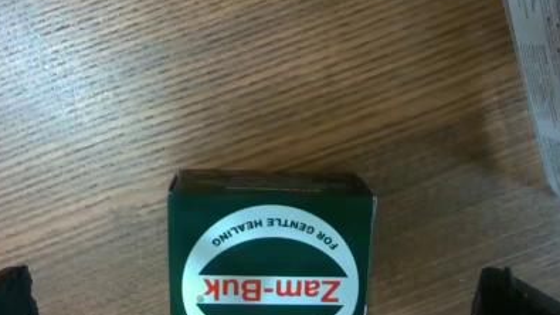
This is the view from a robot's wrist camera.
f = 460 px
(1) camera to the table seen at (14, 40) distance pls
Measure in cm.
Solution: approx. 15cm
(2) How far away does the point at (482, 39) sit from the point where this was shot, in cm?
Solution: approx. 16cm
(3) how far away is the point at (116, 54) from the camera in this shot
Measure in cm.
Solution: approx. 15cm
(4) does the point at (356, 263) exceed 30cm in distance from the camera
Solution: no
